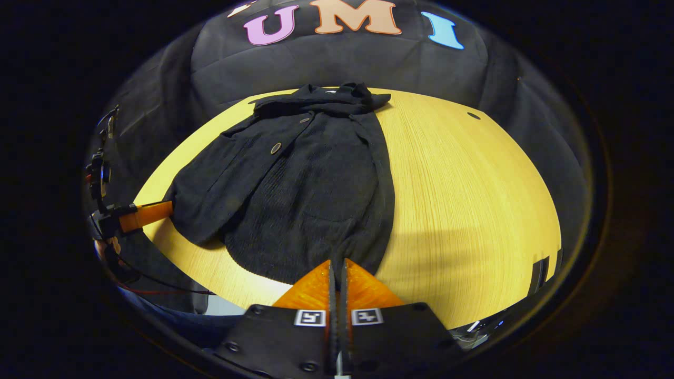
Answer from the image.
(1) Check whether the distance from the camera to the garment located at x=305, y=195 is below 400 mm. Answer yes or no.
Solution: Yes.
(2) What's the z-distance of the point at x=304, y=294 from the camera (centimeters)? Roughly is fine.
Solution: 9 cm.
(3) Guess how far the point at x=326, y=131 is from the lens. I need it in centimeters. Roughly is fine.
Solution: 27 cm.
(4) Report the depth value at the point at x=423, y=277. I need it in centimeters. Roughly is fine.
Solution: 13 cm.
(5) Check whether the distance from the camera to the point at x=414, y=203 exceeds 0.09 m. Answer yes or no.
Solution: Yes.
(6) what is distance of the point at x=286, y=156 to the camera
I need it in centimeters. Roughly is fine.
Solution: 22 cm.
